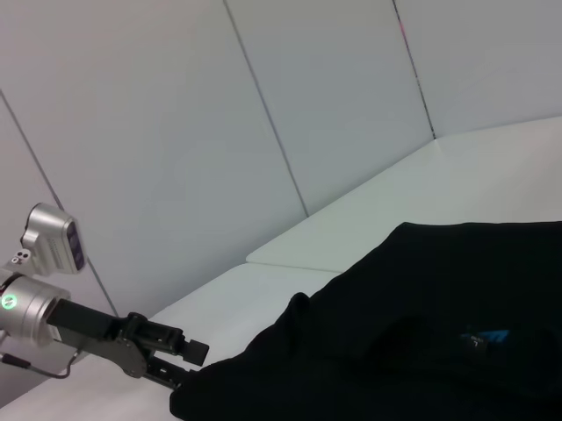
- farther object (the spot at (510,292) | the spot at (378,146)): The spot at (378,146)
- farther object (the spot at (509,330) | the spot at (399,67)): The spot at (399,67)
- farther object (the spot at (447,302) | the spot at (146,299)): The spot at (146,299)
